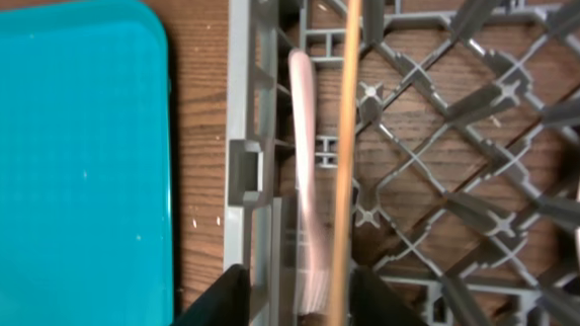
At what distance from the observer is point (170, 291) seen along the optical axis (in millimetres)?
251

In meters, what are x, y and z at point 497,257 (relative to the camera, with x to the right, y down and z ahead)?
(0.118, 0.054, 0.182)

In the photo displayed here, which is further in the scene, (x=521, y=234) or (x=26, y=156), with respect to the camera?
(x=26, y=156)

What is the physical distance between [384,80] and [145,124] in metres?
0.190

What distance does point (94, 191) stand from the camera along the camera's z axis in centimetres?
28.2

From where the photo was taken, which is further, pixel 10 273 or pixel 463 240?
pixel 10 273

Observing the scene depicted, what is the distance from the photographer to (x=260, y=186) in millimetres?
163

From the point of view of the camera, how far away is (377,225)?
0.224 metres

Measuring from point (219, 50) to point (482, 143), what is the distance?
7.79 inches

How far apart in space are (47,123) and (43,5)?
10.7 centimetres

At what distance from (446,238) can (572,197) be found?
0.239 ft

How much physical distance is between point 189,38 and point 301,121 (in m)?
0.128

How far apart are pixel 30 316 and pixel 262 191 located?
0.932 feet

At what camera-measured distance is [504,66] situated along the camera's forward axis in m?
0.184

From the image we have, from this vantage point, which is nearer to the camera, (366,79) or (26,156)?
(366,79)

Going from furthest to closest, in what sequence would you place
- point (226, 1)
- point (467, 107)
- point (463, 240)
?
1. point (226, 1)
2. point (463, 240)
3. point (467, 107)

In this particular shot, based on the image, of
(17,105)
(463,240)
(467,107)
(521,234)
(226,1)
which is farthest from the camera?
(17,105)

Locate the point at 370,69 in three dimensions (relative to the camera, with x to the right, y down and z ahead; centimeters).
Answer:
(5.7, -6.5, 22.7)

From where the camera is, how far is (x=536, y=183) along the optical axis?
0.661 ft

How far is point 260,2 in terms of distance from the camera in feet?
0.518

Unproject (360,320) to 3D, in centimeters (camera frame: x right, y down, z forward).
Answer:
(1.8, 4.0, 8.3)

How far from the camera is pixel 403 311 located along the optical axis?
0.214 ft

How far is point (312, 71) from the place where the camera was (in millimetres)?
214
